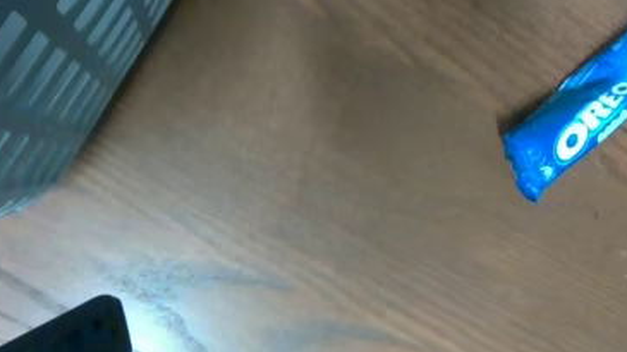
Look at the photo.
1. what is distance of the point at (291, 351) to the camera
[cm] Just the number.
39.7
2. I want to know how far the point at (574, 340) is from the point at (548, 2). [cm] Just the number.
26.8
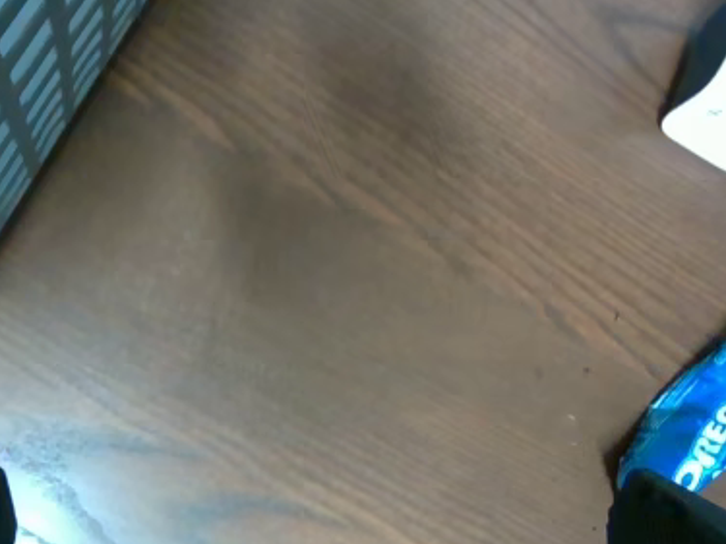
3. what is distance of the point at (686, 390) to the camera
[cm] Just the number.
46.8
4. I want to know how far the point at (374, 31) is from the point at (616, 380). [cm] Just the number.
30.6
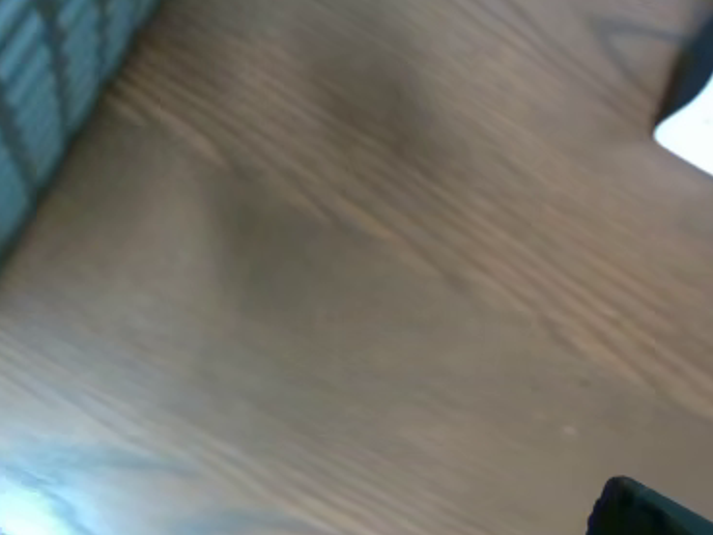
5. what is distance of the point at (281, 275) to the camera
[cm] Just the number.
41.2
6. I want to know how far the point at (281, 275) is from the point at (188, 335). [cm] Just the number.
7.2
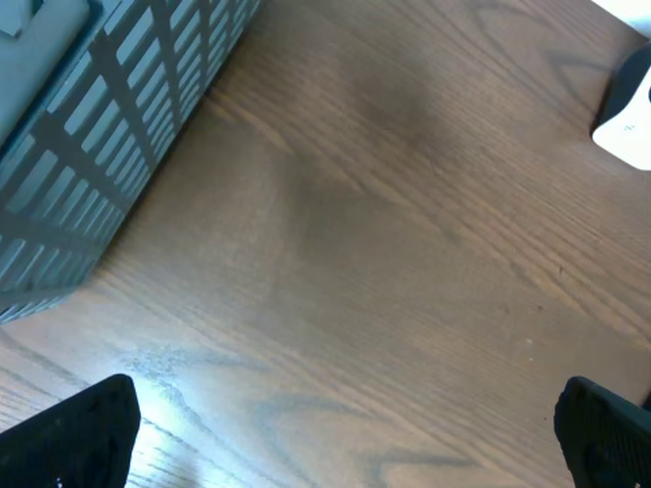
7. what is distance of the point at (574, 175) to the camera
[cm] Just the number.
46.8
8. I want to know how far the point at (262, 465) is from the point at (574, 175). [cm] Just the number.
43.0
